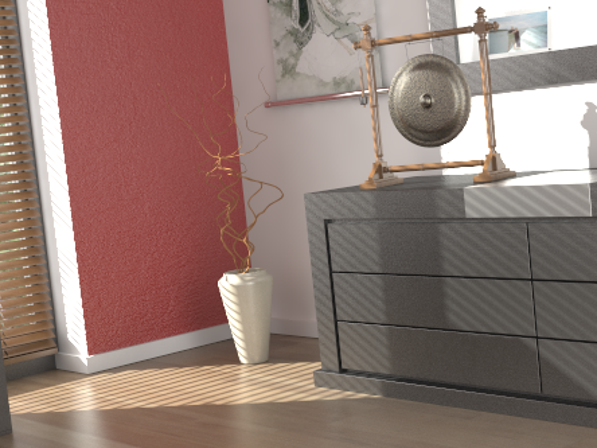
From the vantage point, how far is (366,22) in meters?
4.15

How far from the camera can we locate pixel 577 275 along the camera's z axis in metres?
2.96

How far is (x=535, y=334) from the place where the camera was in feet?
10.1

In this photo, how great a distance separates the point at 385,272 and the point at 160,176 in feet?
4.50

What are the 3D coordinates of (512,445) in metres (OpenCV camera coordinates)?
(0.52, 0.54, 2.88)

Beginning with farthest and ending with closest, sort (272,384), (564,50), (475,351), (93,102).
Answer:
(93,102), (272,384), (564,50), (475,351)

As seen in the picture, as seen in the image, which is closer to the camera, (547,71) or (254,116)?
(547,71)

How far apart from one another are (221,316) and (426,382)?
1487mm

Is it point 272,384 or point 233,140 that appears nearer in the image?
point 272,384

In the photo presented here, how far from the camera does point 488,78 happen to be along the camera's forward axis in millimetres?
3436

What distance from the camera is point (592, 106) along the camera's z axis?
353 centimetres

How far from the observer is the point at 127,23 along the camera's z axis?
4454 millimetres

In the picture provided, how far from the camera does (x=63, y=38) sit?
4277mm

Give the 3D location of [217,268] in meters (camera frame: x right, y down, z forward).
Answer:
(-0.32, 0.18, 4.73)

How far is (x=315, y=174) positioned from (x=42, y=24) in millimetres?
1133

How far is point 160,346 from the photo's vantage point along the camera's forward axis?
178 inches

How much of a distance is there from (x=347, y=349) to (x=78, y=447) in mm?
865

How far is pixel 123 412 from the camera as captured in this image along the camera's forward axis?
12.0 feet

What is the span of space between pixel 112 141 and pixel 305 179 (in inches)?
29.1

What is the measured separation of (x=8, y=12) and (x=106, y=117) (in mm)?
516

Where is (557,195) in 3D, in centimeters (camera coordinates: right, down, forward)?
(64, -7, 298)

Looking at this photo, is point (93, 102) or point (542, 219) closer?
point (542, 219)

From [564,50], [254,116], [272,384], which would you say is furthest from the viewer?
[254,116]
